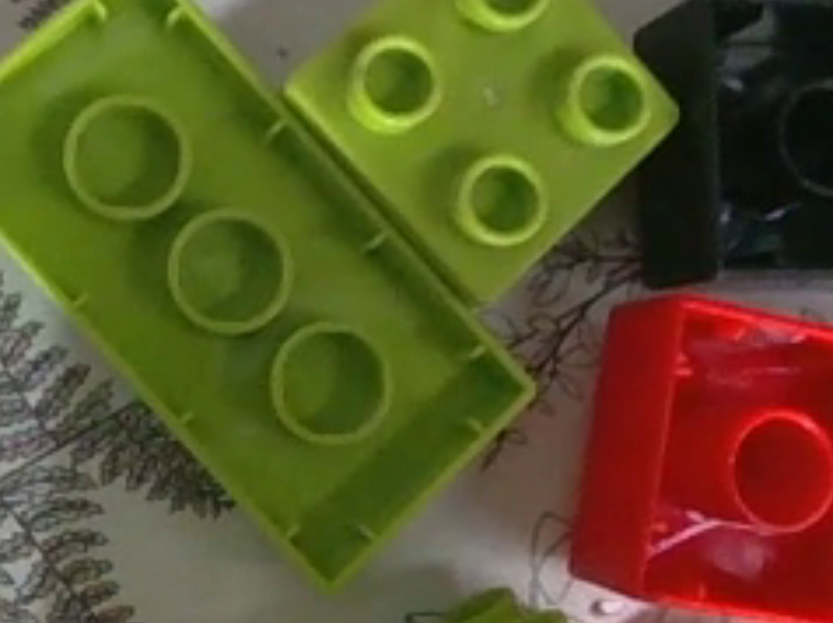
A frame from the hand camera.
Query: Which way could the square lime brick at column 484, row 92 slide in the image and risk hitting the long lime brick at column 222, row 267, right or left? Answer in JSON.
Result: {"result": "left"}
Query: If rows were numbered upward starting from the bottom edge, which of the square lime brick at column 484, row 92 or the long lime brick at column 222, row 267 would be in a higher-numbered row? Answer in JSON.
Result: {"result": "the square lime brick"}
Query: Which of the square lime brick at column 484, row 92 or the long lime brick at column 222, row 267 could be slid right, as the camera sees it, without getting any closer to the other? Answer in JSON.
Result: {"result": "the square lime brick"}
